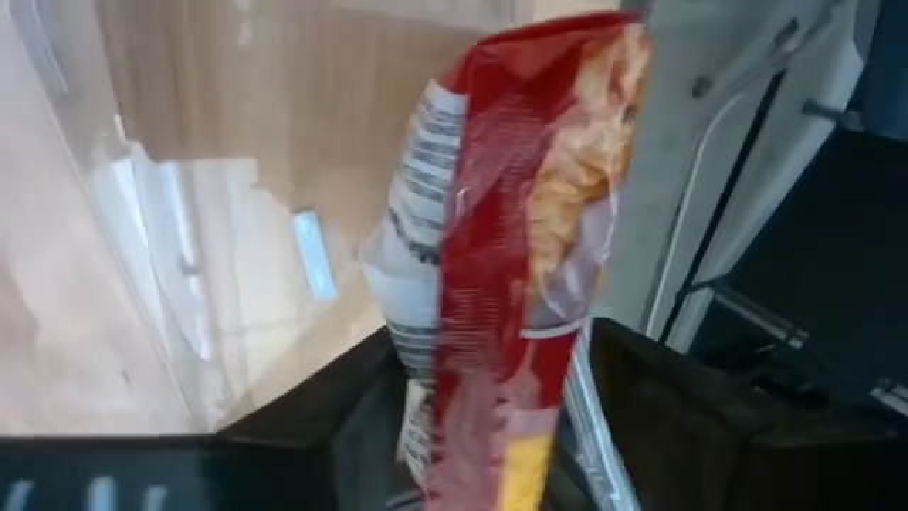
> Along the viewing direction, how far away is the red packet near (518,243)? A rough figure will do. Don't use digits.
Eight centimetres
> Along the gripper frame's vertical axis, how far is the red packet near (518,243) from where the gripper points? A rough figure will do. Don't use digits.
Up: three centimetres
